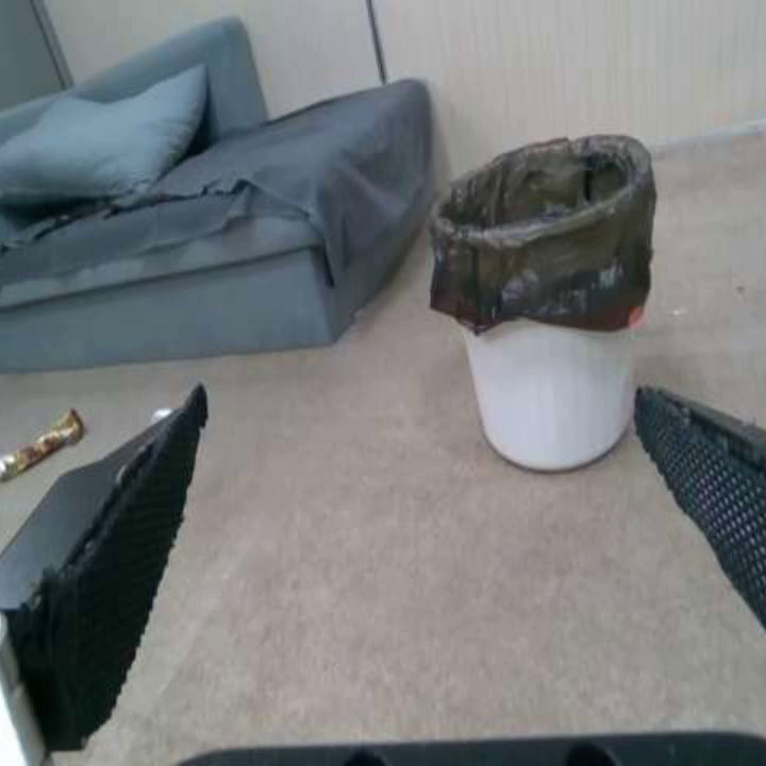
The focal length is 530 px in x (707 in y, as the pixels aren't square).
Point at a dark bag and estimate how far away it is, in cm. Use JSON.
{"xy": [539, 232], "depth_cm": 53.8}
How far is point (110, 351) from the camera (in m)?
1.484
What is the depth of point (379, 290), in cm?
132.7
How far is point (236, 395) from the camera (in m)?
1.142
